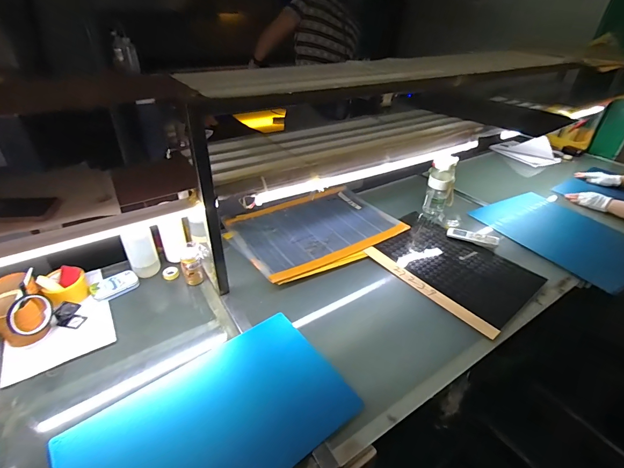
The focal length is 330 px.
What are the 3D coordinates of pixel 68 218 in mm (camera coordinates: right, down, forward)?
(-512, -32, 703)

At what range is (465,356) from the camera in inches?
30.71

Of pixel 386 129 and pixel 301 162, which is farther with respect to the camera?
pixel 386 129

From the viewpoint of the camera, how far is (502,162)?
2.055 m

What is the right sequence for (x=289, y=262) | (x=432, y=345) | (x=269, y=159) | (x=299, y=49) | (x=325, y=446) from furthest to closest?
(x=299, y=49), (x=289, y=262), (x=269, y=159), (x=432, y=345), (x=325, y=446)

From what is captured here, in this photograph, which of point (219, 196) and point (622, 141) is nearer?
point (219, 196)

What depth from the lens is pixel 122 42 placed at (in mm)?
2062

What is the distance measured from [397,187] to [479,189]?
3.146ft

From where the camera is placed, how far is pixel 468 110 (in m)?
1.664

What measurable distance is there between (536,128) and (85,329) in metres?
1.959

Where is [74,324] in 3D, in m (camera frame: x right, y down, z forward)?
(-0.622, 0.237, 0.875)

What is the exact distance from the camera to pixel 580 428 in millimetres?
1245

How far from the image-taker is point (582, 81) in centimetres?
202.0

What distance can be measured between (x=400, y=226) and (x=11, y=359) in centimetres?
117.7

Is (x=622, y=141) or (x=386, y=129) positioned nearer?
(x=386, y=129)

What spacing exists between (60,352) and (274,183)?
0.681 metres

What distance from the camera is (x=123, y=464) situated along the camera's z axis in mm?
717

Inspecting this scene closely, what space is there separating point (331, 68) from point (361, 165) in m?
0.317

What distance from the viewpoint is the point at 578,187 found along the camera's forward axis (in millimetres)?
1667

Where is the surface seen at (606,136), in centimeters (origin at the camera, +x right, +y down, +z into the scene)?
(182.5, -60.4, 207.2)

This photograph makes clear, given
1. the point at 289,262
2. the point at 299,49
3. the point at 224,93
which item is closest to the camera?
the point at 224,93

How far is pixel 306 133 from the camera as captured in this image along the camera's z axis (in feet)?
3.805

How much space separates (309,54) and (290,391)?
1702 mm
